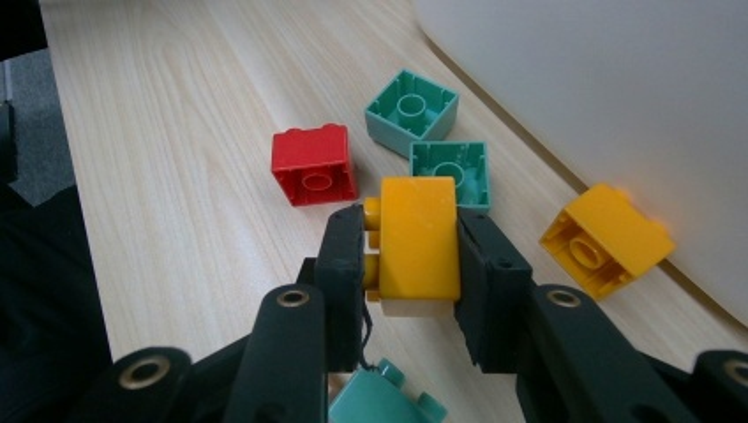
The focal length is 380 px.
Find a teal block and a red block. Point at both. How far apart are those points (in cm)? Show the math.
Teal block: pixel (411, 111), depth ≈ 18.2 cm
Red block: pixel (313, 164), depth ≈ 15.3 cm
Offset across the image ≈ 5.1 cm
Depth offset = 18.2 - 15.3 = 2.9 cm
Total distance = sqrt(offset across the image^2 + depth offset^2) = sqrt(5.1^2 + 2.9^2) = 5.9 cm
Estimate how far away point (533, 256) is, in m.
0.158
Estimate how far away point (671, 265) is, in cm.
15.1
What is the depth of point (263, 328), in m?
0.062
